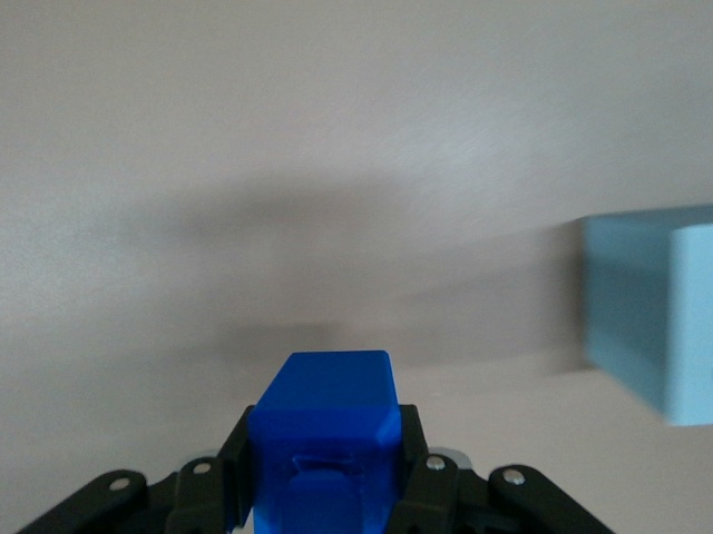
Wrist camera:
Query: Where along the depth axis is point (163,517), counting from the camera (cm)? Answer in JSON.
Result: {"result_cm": 8.1}
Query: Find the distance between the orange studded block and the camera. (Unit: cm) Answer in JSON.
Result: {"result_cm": null}
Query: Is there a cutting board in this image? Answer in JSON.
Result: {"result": false}
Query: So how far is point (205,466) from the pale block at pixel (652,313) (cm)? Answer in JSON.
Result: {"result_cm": 19.7}
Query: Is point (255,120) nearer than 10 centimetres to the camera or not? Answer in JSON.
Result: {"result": false}
